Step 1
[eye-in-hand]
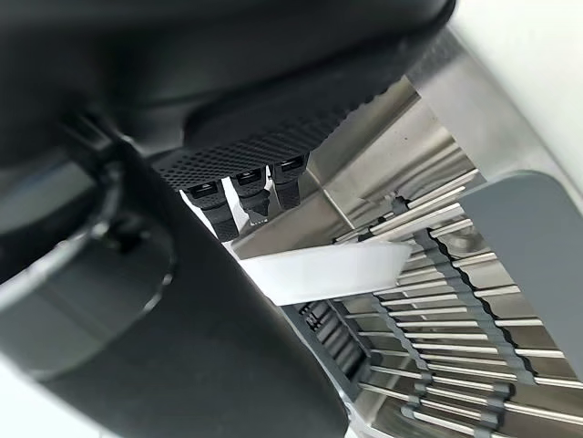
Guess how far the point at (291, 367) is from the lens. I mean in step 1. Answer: about 70 mm
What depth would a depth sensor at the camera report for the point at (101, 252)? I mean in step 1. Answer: about 44 mm
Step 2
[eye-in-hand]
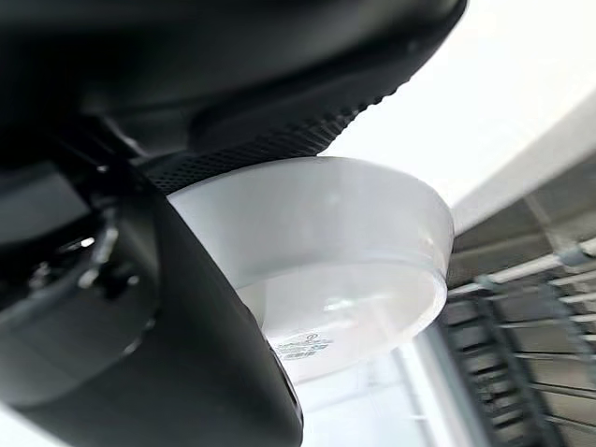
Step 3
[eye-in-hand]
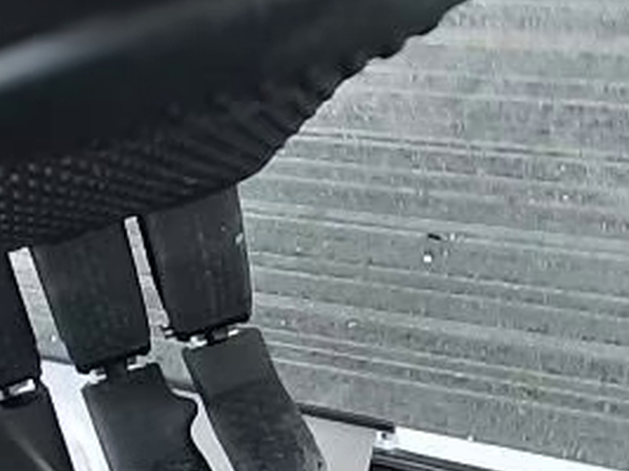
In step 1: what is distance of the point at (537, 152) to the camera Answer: about 97 mm
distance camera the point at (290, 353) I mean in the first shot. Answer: about 71 mm
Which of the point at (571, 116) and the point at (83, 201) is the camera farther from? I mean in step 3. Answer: the point at (571, 116)
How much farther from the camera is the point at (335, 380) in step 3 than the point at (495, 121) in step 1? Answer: 627 mm
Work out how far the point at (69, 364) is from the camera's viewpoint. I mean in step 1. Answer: about 43 mm
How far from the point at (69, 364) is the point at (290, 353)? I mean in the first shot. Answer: about 46 mm
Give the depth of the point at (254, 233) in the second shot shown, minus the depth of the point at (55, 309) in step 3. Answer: -38 mm
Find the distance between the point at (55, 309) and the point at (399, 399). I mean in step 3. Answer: about 617 mm
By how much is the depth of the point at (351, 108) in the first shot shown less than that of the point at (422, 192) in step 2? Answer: 39 mm
